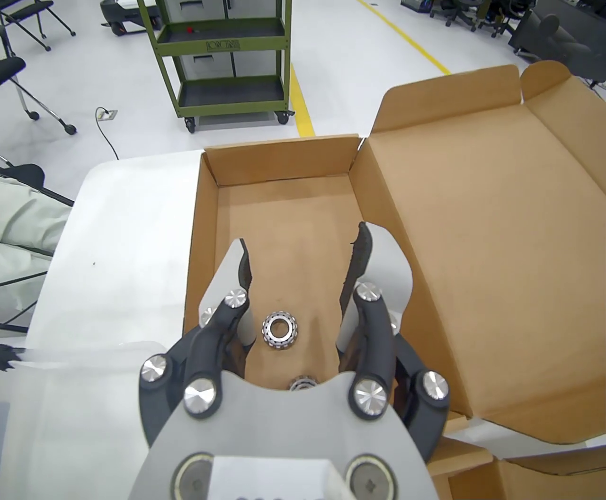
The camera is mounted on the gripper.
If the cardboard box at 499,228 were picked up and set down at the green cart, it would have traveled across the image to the left.
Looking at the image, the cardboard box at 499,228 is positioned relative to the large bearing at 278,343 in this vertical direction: up.
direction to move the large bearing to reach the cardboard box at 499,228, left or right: right
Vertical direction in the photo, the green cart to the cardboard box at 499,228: down.
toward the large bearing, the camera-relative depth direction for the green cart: closer
